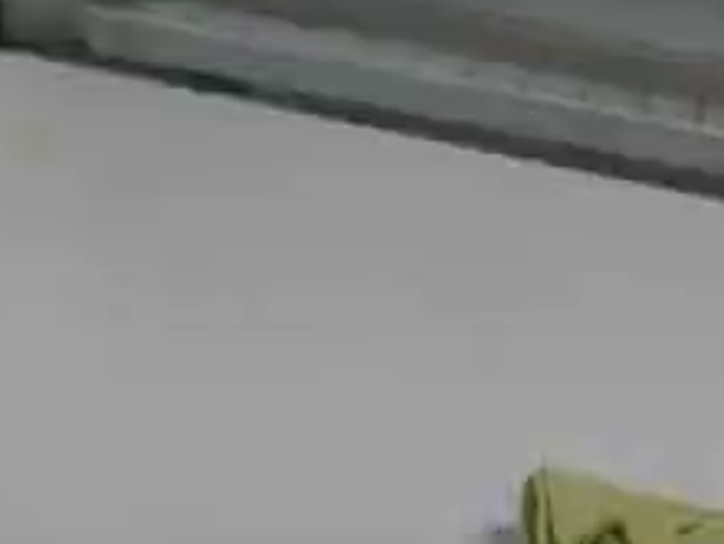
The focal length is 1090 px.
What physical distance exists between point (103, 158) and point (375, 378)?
18.2cm

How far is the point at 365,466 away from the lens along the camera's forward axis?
26.3cm

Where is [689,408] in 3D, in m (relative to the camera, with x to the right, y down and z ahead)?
(0.095, 0.039, 0.304)

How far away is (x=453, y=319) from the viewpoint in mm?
342

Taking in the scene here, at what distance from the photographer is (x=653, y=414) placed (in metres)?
0.30

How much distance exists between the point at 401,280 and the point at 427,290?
0.01m

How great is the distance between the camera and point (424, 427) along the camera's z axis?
283 millimetres

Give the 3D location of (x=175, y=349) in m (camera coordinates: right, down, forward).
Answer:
(-0.049, 0.022, 0.311)

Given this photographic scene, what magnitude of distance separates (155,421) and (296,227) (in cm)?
13.7

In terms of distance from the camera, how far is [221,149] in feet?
1.53

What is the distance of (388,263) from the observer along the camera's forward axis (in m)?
0.38

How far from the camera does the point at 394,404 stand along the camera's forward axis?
292mm

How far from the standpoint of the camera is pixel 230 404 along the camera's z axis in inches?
11.25

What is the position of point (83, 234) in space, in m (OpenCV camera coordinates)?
(-0.086, -0.010, 0.375)

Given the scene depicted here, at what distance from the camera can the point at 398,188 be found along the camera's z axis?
447 millimetres

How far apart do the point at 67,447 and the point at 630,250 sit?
23.1 centimetres

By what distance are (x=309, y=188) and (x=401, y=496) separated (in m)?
0.20
